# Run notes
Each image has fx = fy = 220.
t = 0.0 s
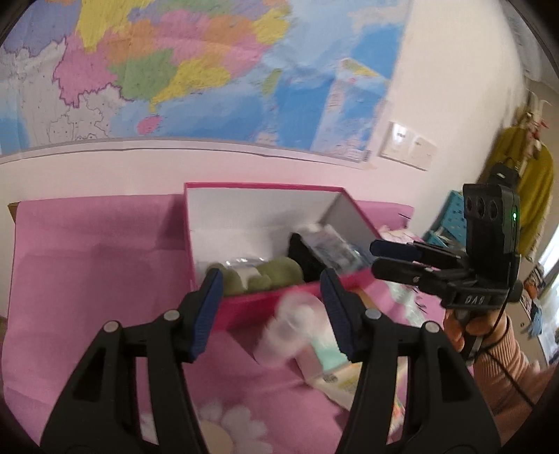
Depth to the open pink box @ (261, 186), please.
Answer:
32.2 cm
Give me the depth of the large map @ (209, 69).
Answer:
22.9 cm
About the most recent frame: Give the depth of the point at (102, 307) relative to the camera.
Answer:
19.8 cm
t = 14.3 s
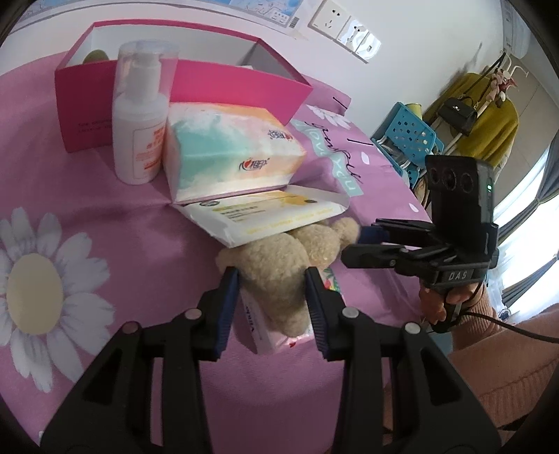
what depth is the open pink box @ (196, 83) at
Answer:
15.9 cm
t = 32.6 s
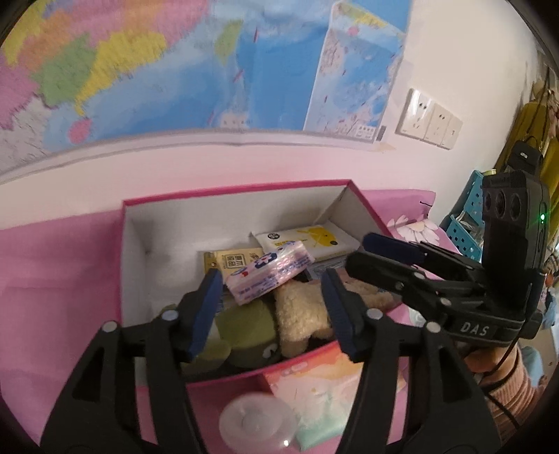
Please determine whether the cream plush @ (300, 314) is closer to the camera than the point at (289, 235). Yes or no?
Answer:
yes
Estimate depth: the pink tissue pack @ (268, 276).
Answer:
17.1 cm
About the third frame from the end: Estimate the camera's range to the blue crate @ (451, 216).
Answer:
69.1 cm
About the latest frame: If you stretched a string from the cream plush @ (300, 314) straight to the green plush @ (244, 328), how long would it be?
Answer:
4.6 cm
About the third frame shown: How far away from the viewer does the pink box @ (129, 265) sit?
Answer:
16.8 cm
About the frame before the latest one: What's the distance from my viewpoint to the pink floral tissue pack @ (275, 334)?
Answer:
12.1 cm
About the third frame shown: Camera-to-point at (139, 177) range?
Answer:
22.6 cm
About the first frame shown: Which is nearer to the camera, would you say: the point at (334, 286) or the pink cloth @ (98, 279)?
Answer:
the point at (334, 286)
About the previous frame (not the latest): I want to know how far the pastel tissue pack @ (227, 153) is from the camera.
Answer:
15.0 cm
